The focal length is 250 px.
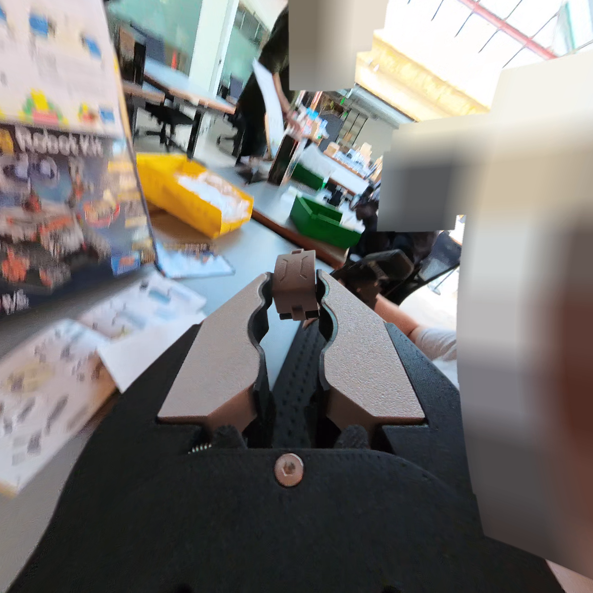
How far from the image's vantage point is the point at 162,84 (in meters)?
2.04

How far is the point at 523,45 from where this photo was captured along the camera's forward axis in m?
4.58

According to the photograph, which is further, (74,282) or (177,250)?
(177,250)

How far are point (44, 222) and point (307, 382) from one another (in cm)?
47.8

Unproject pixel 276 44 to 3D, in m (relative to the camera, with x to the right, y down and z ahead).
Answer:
(-0.111, -1.428, 1.412)

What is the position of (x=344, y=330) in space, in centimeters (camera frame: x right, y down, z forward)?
(1.8, 1.2, 9.1)

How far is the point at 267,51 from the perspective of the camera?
4.718ft

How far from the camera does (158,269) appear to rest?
54.6 centimetres

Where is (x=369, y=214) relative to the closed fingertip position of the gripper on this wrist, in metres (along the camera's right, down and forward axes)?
(0.331, -0.356, 0.976)

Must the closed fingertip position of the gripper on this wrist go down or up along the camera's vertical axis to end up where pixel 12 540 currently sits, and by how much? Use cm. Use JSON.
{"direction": "down", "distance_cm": 23.2}

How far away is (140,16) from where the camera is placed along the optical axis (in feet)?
12.82

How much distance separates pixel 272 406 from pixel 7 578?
0.29m

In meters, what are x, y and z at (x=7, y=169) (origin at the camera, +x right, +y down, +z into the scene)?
(-0.355, -0.156, 0.306)

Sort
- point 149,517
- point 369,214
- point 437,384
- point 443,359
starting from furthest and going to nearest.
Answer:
point 369,214, point 443,359, point 437,384, point 149,517

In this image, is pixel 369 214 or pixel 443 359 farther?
pixel 369 214

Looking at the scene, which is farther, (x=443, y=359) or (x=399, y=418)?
(x=443, y=359)

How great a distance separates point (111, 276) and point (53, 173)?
0.17 metres

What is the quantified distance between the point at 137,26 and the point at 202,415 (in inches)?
156.68

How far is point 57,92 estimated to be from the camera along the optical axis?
0.40m

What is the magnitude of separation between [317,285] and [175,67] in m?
7.03

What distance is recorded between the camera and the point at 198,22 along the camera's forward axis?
4.81 m

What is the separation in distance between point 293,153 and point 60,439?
1442 millimetres

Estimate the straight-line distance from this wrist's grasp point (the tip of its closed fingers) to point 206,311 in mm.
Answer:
417

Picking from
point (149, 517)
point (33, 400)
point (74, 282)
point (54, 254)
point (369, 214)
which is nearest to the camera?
point (149, 517)

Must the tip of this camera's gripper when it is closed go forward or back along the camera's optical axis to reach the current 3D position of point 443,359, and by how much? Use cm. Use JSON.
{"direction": "forward", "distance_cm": 32.7}

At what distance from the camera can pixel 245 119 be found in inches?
67.19

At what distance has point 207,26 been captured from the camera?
497.9cm
